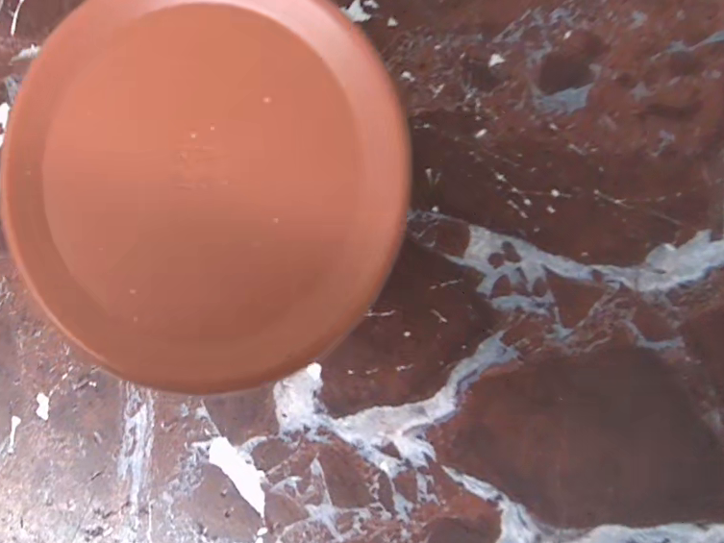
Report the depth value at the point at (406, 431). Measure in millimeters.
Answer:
237 mm, roughly.
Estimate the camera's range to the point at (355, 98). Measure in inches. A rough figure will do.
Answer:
That's 5 in.
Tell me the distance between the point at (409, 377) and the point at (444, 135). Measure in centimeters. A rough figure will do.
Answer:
They're about 8 cm apart.
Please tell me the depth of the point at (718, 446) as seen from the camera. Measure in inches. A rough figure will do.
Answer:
About 10 in from the camera.
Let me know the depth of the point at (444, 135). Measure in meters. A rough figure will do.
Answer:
Looks like 0.24 m.
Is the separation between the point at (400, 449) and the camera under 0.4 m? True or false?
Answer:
true
